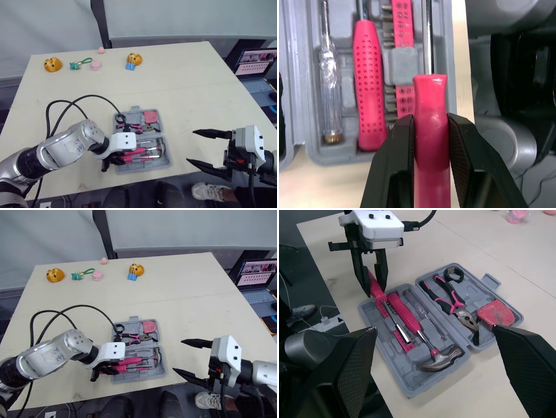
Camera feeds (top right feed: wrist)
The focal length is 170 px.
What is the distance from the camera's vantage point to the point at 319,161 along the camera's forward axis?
143mm

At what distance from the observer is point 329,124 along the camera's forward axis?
0.488 feet

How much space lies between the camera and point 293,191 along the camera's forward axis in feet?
0.54

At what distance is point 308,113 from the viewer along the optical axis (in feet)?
0.47

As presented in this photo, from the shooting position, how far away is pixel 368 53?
14.7cm

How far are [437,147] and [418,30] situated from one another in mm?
114

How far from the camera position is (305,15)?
13.8cm

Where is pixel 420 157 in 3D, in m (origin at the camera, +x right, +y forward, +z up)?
(0.003, 0.087, -0.027)

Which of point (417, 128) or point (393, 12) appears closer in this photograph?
point (417, 128)

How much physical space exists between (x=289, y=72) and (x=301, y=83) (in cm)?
1.2

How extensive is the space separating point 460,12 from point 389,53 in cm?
9.2

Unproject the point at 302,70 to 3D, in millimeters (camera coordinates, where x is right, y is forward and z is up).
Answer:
(-92, 141, 28)

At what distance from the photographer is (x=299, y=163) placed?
16.1cm

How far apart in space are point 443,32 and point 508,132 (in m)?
0.20

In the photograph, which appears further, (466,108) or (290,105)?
(466,108)

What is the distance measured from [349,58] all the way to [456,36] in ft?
0.36

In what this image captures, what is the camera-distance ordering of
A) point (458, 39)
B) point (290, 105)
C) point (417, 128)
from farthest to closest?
point (458, 39) > point (290, 105) > point (417, 128)

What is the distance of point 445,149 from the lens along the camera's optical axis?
3.40 inches

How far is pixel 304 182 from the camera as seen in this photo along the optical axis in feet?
0.54

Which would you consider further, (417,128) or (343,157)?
(343,157)

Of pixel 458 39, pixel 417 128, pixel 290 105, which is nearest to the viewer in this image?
pixel 417 128

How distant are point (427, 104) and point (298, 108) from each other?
119 mm

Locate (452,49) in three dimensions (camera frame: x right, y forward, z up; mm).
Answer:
(35, 159, 51)
